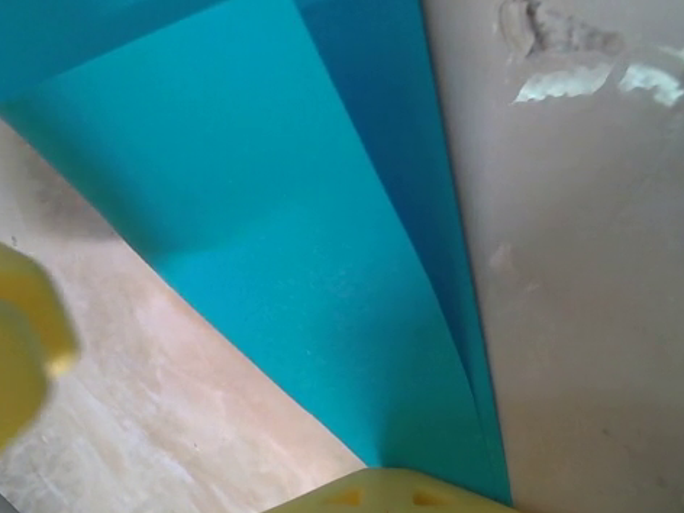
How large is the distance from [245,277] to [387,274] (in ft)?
0.095

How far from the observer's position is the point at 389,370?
7.9cm

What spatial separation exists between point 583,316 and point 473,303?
0.043ft

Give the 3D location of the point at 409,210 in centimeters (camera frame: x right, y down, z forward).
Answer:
(0.8, -0.5, 6.7)

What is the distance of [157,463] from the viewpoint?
164 millimetres

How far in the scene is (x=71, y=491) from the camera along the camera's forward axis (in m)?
0.249

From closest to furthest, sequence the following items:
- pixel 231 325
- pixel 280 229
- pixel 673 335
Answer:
pixel 673 335, pixel 280 229, pixel 231 325

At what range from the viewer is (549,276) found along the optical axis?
60 mm

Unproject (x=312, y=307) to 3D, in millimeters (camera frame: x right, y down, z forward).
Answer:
(-4, 8, 84)

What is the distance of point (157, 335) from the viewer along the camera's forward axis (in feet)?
0.442

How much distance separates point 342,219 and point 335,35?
0.022 m

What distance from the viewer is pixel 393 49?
0.061 metres

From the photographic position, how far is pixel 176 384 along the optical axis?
0.137 m

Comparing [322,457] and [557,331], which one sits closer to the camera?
[557,331]

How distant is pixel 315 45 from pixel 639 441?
0.057 metres

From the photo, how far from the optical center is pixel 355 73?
2.55 inches

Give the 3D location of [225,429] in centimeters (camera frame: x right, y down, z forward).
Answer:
(-2.6, 3.8, 12.7)

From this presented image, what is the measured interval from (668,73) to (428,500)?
0.061 metres

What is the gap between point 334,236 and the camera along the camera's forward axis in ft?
0.248

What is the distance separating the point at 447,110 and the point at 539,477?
4.7cm

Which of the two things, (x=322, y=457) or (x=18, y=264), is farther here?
(x=322, y=457)

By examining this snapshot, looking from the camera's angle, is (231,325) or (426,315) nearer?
(426,315)

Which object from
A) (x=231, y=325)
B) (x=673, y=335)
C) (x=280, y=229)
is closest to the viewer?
(x=673, y=335)
